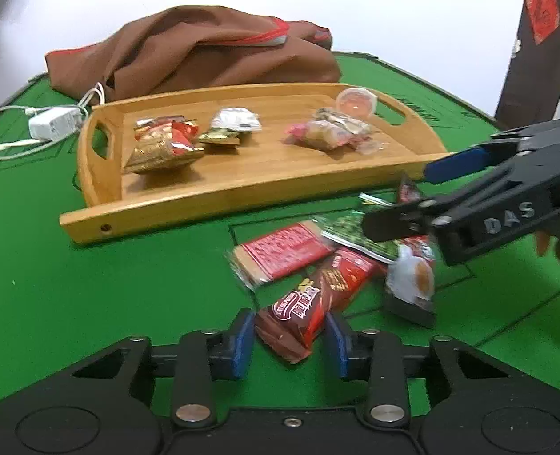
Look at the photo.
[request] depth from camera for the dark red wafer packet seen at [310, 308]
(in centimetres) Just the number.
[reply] 16.1
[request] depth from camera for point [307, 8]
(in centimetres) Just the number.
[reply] 81.0
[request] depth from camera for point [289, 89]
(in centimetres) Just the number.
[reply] 46.0
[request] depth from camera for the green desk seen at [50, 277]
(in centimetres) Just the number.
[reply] 18.6
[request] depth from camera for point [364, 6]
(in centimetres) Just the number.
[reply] 84.1
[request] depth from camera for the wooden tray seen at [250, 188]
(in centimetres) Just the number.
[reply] 23.7
